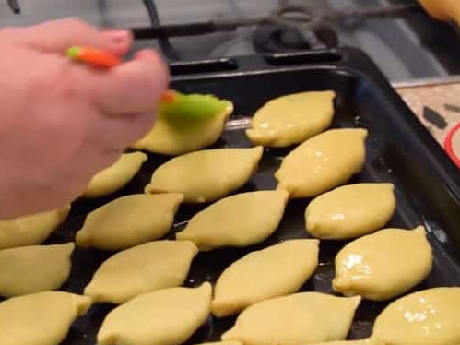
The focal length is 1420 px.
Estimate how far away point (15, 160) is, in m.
0.737
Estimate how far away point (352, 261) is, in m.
0.829
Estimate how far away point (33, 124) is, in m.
0.733
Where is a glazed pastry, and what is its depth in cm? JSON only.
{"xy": [300, 318], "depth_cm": 79.1}
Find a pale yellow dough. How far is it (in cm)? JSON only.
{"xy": [21, 326], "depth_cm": 78.7}
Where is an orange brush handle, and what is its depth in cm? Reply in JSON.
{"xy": [105, 63], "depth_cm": 73.4}
